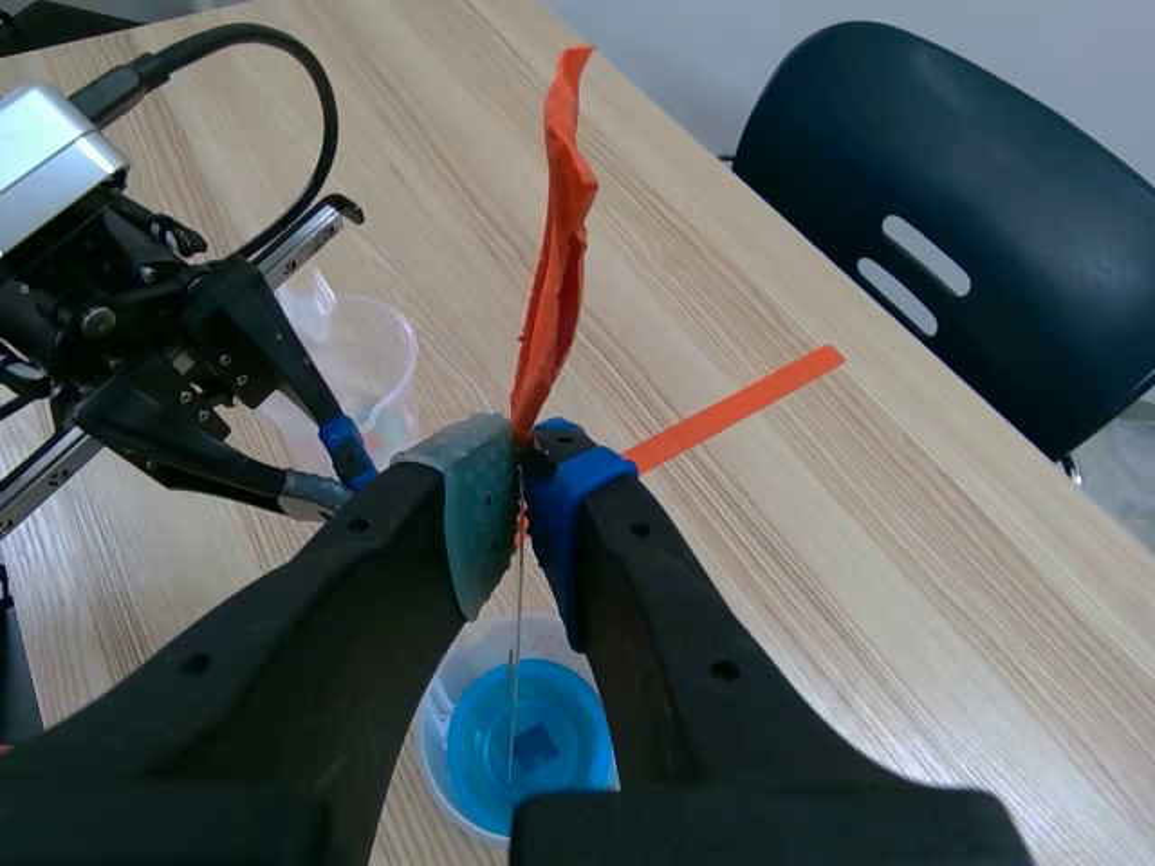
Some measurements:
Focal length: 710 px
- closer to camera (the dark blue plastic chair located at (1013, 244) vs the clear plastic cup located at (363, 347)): the clear plastic cup
